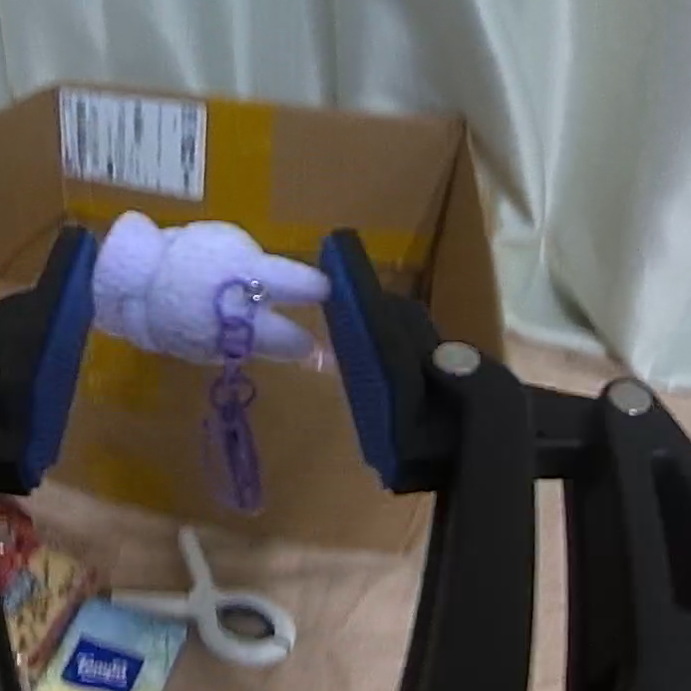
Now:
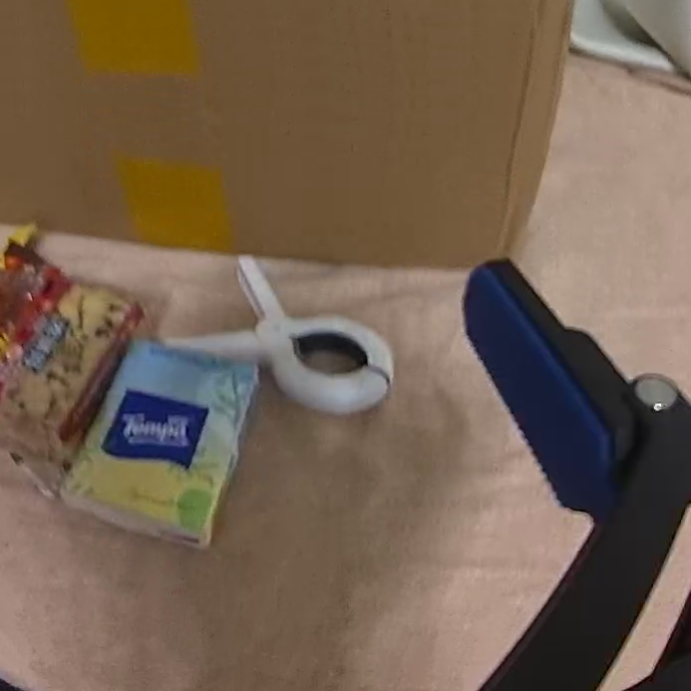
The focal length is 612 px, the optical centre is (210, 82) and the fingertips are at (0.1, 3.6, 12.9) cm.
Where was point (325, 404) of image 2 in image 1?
[237, 659]
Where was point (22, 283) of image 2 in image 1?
out of view
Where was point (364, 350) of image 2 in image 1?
[273, 623]
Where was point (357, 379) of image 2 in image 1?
[264, 644]
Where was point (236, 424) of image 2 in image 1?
[165, 670]
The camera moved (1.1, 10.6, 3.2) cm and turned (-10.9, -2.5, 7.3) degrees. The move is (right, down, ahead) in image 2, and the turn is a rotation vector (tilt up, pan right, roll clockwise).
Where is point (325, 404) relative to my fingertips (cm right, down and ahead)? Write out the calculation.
Match in image 1: (237, 659)
Lens distortion: too large to triangulate
Depth by eye ≈ 20.0 cm
Right of the camera ≈ 4.2 cm
Down from the camera ≈ 11.9 cm
From the fingertips = (right, down, depth) - fingertips = (4.2, 11.9, 20.0) - (0.1, 3.6, 12.9) = (4.1, 8.3, 7.1) cm
Between the fingers? no
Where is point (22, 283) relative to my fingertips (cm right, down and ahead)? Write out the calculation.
Match in image 1: out of view, so can't triangulate
Depth by eye ≈ 24.6 cm
Right of the camera ≈ -8.2 cm
Down from the camera ≈ 8.7 cm
From the fingertips = (right, down, depth) - fingertips = (-8.2, 8.7, 24.6) - (0.1, 3.6, 12.9) = (-8.3, 5.1, 11.7) cm
Between the fingers? no
